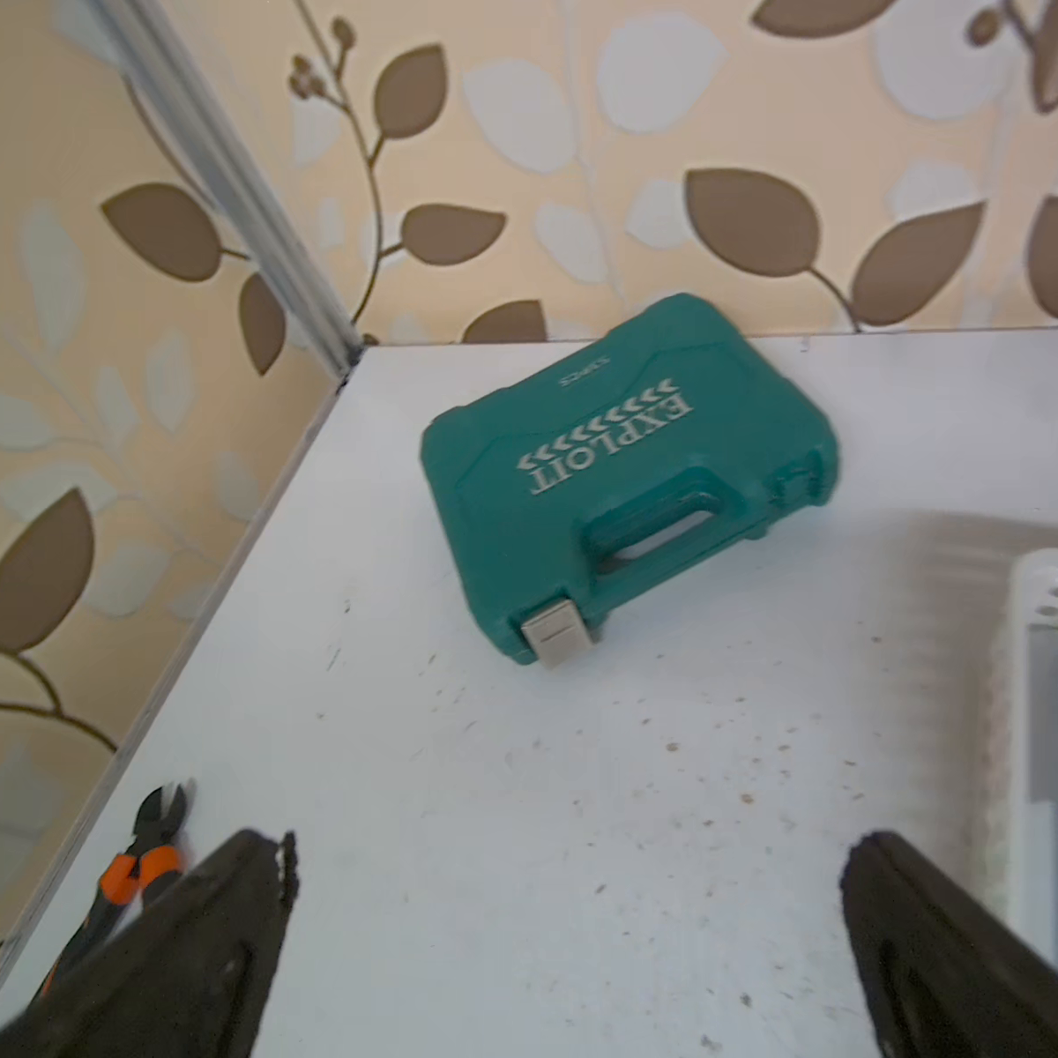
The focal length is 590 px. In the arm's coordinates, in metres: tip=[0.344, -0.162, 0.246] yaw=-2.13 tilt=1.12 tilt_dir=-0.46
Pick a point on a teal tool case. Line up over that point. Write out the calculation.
Teal tool case: at (659, 428)
Where the gripper would land: (666, 949)
Gap right in the image: about 0.026 m
Gap up in the image: about 0.262 m
Image right, in the arm's axes = (cos(yaw), sin(yaw)) = (cos(-2.13), sin(-2.13)) = (-0.531, -0.848)
Image up, in the arm's axes = (-sin(yaw), cos(yaw)) = (0.848, -0.531)
Move = gap right * image right + gap up * image up = 0.026 * (-0.531, -0.848) + 0.262 * (0.848, -0.531) = (0.208, -0.161) m
Goal = tip + move = (0.344, -0.162) + (0.208, -0.161) = (0.552, -0.323) m
Distance to move = sqrt(0.208^2 + (-0.161)^2) = 0.263 m
Lined up to begin with (within 0.02 m)? 0.263 >= 0.02, so no
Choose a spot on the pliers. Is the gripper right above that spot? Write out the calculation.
Pliers: at (142, 868)
Where the gripper would land: (666, 949)
Gap right in the image: about -0.307 m
Gap up in the image: about 0.039 m
Image right, in the arm's axes = (cos(yaw), sin(yaw)) = (cos(-2.13), sin(-2.13)) = (-0.531, -0.848)
Image up, in the arm's axes = (-sin(yaw), cos(yaw)) = (0.848, -0.531)
Move = gap right * image right + gap up * image up = -0.307 * (-0.531, -0.848) + 0.039 * (0.848, -0.531) = (0.196, 0.240) m
Goal = tip + move = (0.344, -0.162) + (0.196, 0.240) = (0.540, 0.078) m
Distance to move = sqrt(0.196^2 + 0.240^2) = 0.310 m
Lined up (within 0.02 m)? 0.310 >= 0.02, so no
